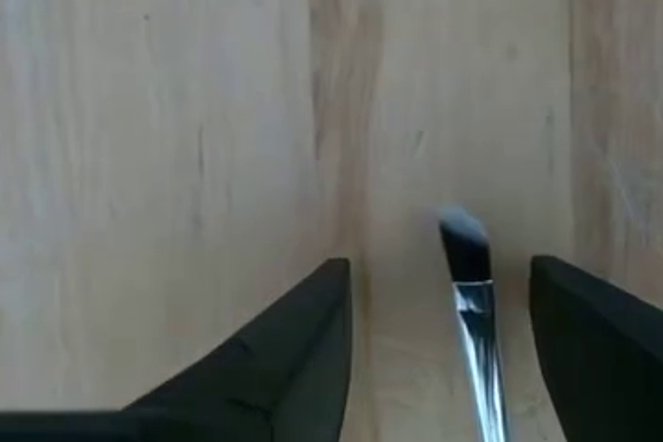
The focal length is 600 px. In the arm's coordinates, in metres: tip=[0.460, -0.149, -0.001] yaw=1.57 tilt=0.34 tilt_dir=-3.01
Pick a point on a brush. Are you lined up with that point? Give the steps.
Brush: pixel (472, 325)
Where the gripper would land: (432, 277)
Error right in the image ≈ 0.007 m
Error up in the image ≈ -0.007 m
Image right, in the arm's axes = (cos(yaw), sin(yaw)) = (cos(1.57), sin(1.57)) = (0.001, 1.000)
Image up, in the arm's axes = (-sin(yaw), cos(yaw)) = (-1.000, 0.001)
Move = error right × image right + error up × image up = 0.007 × (0.001, 1.000) + (-0.007) × (-1.000, 0.001) = (0.007, 0.007) m
Target = tip + move = (0.460, -0.149) + (0.007, 0.007) = (0.467, -0.142) m
Length of the move = √(0.007² + 0.007²) = 0.010 m
Lined up (within 0.02 m)? 0.010 < 0.02, so yes
